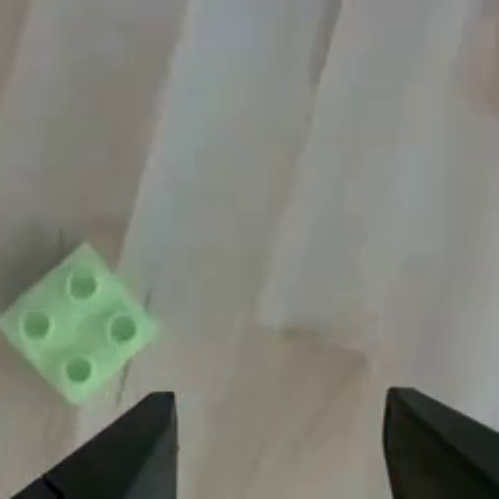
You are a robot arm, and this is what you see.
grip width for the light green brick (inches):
1.3
